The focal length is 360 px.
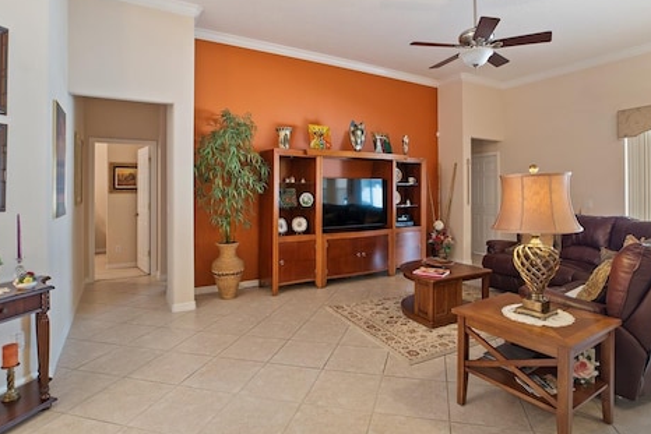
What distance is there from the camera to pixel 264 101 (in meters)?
4.85

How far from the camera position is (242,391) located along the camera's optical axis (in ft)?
8.19

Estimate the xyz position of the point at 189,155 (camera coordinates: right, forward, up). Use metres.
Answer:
(-1.45, 3.98, 0.68)

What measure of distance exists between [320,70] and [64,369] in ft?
14.5

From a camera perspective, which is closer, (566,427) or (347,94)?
(566,427)

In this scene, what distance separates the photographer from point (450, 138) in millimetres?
6128

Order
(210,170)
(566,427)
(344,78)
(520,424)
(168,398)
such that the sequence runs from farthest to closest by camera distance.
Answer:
(344,78) > (210,170) > (168,398) > (520,424) > (566,427)

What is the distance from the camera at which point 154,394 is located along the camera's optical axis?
2.51m

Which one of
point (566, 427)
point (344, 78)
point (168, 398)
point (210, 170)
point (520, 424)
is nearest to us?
point (566, 427)

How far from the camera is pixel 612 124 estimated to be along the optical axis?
4852mm

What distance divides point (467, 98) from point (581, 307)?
4654mm

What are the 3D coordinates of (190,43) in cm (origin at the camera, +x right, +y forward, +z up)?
(-143, 384, 187)

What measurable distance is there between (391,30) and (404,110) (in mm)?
1953

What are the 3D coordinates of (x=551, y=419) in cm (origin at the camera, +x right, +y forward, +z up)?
(129, 207, -114)

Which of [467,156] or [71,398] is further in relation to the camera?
[467,156]

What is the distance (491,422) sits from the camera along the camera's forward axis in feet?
6.83

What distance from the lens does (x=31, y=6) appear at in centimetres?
241

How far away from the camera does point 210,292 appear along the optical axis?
4.74 meters

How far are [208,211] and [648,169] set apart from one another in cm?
586

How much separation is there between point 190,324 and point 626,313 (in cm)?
351

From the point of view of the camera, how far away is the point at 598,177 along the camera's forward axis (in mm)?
5083

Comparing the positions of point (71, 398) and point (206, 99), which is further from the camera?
point (206, 99)

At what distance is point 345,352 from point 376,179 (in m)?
2.91
